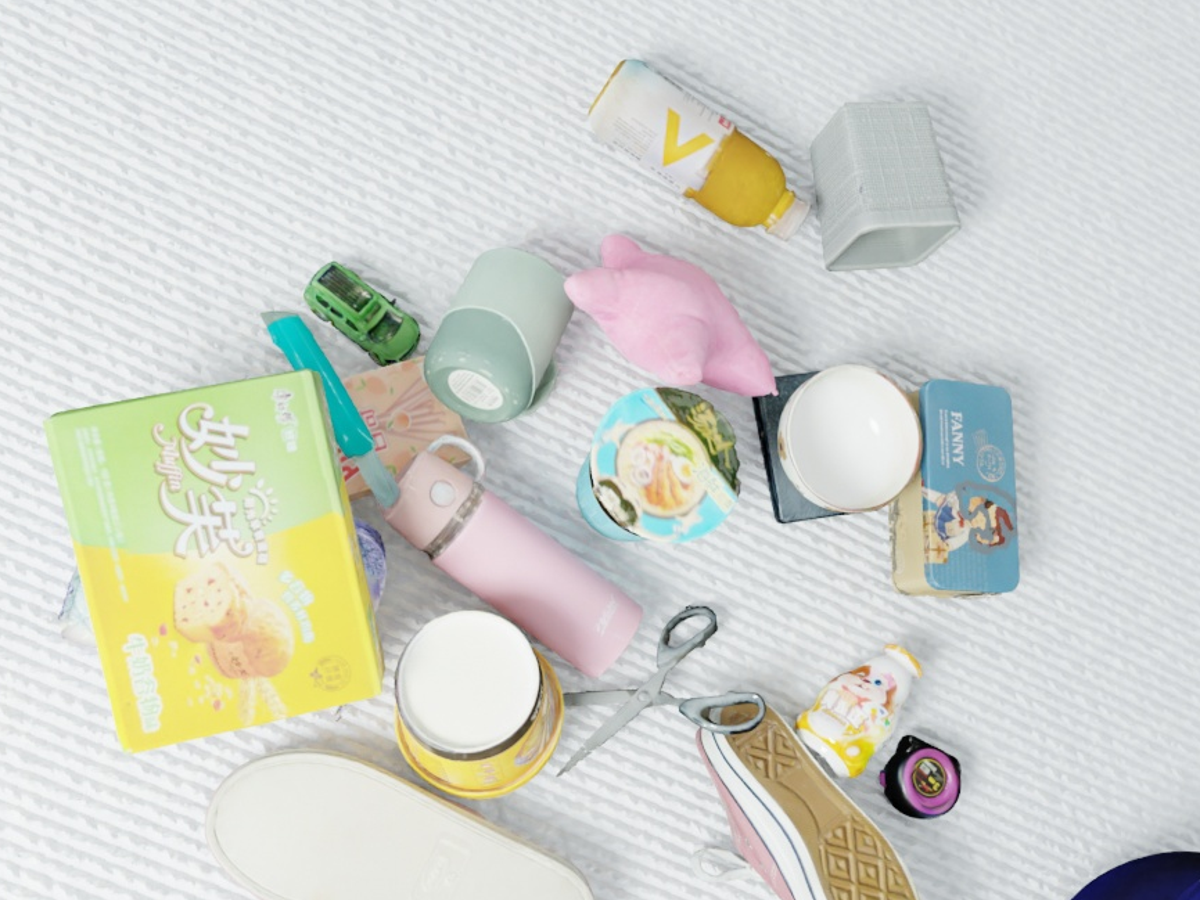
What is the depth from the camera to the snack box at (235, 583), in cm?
78.1
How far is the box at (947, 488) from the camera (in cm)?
102.0
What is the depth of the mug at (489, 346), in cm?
92.8
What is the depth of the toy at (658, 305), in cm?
93.8
